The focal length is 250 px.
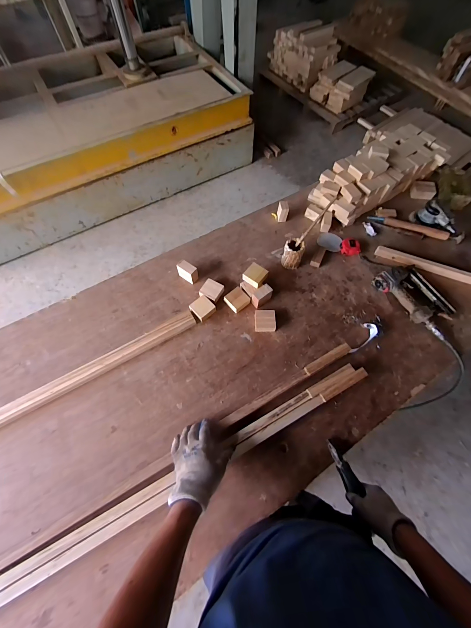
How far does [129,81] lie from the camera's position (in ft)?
5.62

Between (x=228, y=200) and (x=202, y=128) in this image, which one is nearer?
(x=202, y=128)

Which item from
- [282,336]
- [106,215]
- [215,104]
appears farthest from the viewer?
[106,215]

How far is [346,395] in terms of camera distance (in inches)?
27.52

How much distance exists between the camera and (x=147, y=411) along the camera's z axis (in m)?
0.68

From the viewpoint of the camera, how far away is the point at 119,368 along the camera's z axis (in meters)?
0.73

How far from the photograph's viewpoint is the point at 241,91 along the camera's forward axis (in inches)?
66.61

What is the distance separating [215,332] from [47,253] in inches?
67.90

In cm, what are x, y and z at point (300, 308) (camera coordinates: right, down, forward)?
(21.3, -1.7, 82.4)

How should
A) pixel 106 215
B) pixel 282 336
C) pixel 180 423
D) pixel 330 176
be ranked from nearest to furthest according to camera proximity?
pixel 180 423 < pixel 282 336 < pixel 330 176 < pixel 106 215

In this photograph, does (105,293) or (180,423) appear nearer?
(180,423)

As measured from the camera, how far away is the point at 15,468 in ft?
2.09

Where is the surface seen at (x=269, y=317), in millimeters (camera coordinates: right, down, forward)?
(103, 13, 778)

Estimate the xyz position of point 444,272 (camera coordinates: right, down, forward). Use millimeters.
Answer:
(704, -137, 846)

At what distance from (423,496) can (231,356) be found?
3.925 feet

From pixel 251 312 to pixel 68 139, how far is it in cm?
164.4

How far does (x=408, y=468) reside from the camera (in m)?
1.20

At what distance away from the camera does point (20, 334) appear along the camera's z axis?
0.76 meters

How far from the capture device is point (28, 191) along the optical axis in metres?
1.52

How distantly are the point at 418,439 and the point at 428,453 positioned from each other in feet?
0.23

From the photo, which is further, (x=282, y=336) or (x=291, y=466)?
(x=282, y=336)

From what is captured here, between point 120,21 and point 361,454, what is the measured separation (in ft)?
8.94

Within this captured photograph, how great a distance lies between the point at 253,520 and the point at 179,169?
2008 mm
